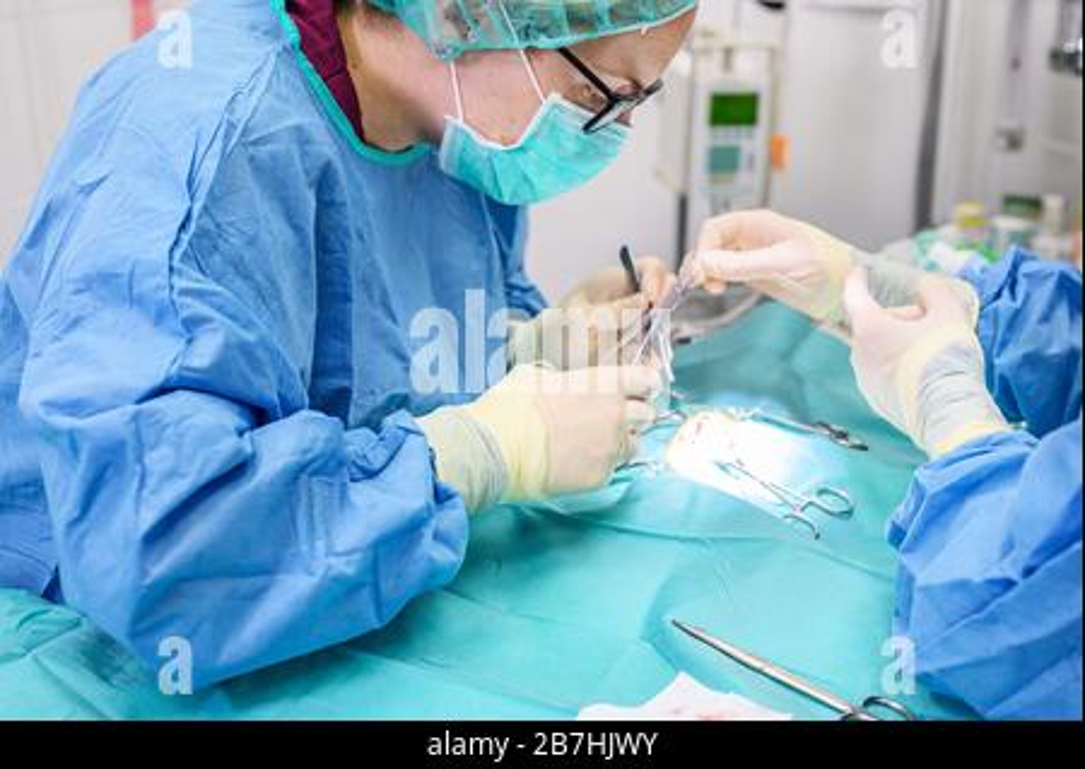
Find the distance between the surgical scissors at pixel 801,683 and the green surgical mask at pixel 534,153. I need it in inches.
About 17.0 in.
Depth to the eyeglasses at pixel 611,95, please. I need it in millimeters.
About 1213 mm.
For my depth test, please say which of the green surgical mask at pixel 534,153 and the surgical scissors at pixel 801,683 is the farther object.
The green surgical mask.
